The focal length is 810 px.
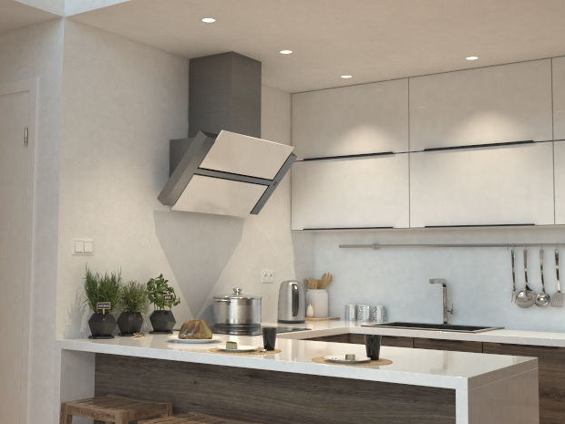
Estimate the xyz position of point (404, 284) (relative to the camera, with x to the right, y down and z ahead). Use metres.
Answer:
(0.80, 0.48, 5.41)

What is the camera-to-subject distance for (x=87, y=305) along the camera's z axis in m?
3.93

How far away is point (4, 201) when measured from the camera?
13.2 ft

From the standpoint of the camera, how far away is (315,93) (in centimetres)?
550

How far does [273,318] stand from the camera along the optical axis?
5.32 metres

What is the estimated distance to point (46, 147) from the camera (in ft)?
12.7

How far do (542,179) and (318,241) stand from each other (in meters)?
1.69

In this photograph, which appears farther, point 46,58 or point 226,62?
point 226,62

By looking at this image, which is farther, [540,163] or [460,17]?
[540,163]

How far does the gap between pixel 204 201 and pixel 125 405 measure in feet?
4.60

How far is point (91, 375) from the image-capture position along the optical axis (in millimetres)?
3882

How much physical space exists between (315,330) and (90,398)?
1.45m

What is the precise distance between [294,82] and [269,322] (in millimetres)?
1558

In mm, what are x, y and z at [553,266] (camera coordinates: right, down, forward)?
(1600, 323, 4916)

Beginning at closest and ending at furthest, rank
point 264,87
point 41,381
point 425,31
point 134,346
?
point 134,346, point 41,381, point 425,31, point 264,87

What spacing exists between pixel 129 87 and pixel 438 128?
1.93 metres

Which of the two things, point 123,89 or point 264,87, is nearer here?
point 123,89

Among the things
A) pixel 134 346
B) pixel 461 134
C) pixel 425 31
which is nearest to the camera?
pixel 134 346

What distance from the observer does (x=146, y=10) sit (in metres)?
3.76

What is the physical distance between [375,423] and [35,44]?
2.44m

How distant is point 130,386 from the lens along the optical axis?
3.77 m

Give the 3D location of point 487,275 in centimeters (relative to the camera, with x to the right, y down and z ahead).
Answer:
(127, 40, 512)

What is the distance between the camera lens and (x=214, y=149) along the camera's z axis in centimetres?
429
